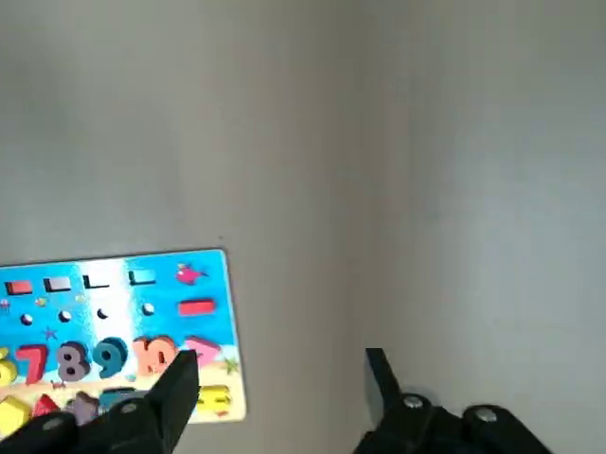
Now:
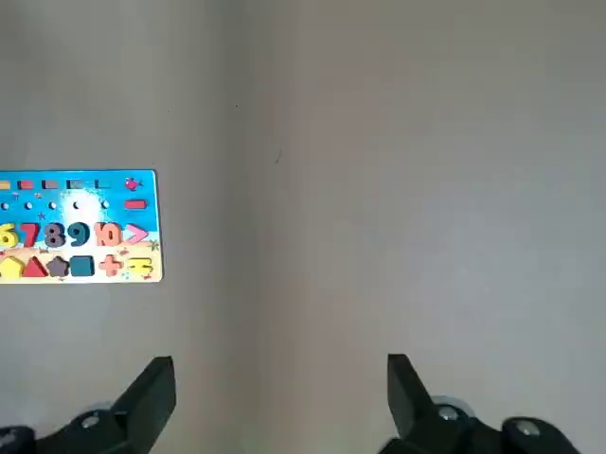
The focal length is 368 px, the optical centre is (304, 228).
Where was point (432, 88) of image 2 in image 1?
out of view
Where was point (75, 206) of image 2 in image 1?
[101, 315]
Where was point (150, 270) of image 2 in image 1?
[227, 403]
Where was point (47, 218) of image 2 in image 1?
[59, 337]
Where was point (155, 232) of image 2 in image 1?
[232, 345]
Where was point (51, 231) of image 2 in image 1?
[67, 357]
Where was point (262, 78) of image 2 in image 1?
[401, 80]
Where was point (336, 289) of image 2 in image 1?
[527, 413]
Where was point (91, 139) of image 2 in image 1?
[116, 207]
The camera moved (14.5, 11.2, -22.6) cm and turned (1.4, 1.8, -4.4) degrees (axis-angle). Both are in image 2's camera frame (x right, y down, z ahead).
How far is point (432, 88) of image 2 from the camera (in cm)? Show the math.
Match in image 1: out of view, so can't triangulate
Depth by eye ≈ 54.4 cm
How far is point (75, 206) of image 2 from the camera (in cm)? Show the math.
Match in image 1: (101, 315)
Lens distortion: small
Without the rotation = (101, 315) rotated by (-1.4, -1.8, 4.4) degrees = (78, 310)
Disparity in y = 310 - 206 = 104 px
Pixels from centre = 310 - 228 = 82 px
Depth = (focal length × move down - pixels from centre × move ahead) / disparity = (368 × 11.2 - 82 × (-22.6)) / 104 = (4121.6 - (-1853.2)) / 104 = 5974.8 / 104 = 57.5 cm
